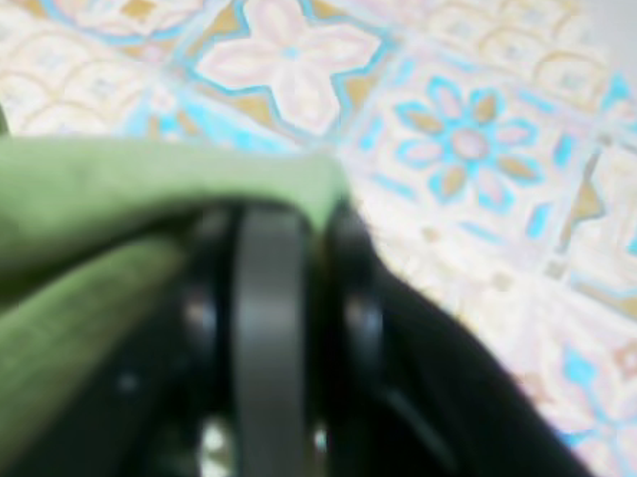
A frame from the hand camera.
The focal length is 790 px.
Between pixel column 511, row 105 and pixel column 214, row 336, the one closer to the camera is pixel column 214, row 336.
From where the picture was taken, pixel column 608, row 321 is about 303 mm away.
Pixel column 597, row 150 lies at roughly 348 mm from the camera.
